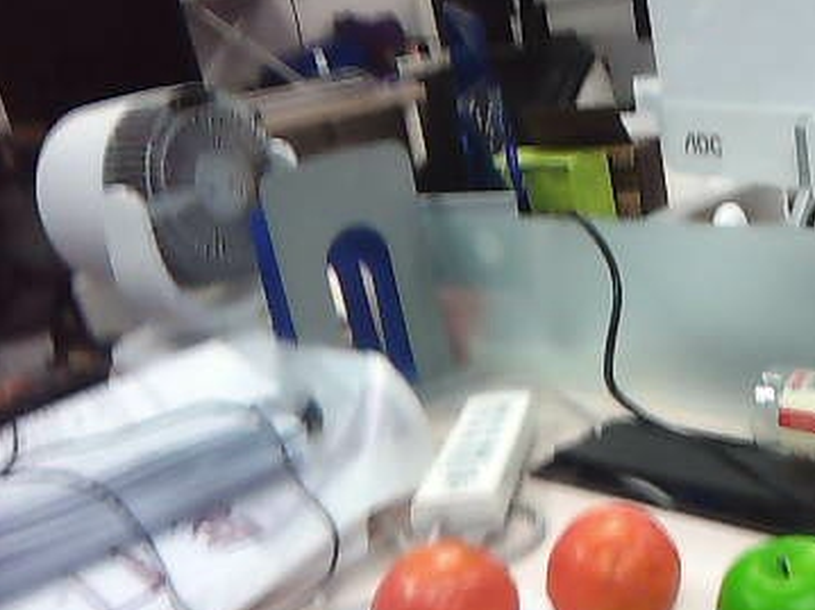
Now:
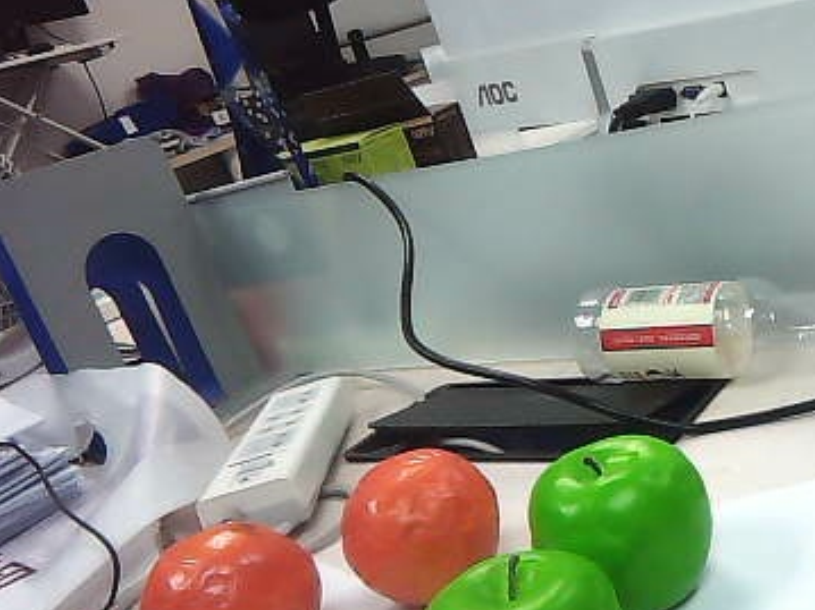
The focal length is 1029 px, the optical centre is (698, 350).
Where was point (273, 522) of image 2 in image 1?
[472, 528]
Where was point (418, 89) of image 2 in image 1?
[625, 117]
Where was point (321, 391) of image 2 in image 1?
[515, 405]
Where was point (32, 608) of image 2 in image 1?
[264, 570]
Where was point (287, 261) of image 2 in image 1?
[495, 273]
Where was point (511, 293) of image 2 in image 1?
[696, 347]
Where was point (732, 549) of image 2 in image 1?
out of view
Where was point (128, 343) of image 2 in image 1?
[343, 317]
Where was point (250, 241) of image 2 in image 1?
[466, 249]
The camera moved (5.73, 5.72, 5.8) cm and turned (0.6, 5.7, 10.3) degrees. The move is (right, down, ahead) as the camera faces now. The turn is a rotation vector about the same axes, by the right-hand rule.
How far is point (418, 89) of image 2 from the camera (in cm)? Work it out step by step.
Match in image 1: (625, 117)
Lens distortion: small
With the camera's turn undone = (625, 117) rotated by (-0.6, -5.7, -10.3) degrees = (482, 151)
Shift in x = 482 − 418 = 64 px
Pixels from centre = 482 − 698 = -216 px
Depth = (focal length × move right − pixels from centre × move ahead) / shift = (1029 × 5.73 − (-216) × 5.8) / 64 = (5896.17 − (-1252.8)) / 64 = 7148.97 / 64 = 111.7 cm
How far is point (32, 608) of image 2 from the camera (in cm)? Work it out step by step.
Match in image 1: (264, 570)
Lens distortion: small
With the camera's turn undone = (264, 570) rotated by (-0.6, -5.7, -10.3) degrees = (188, 679)
Shift in x = 188 − 32 = 156 px
Pixels from centre = 188 − 698 = -510 px
Depth = (focal length × move right − pixels from centre × move ahead) / shift = (1029 × 5.73 − (-510) × 5.8) / 156 = (5896.17 − (-2958)) / 156 = 8854.17 / 156 = 56.8 cm
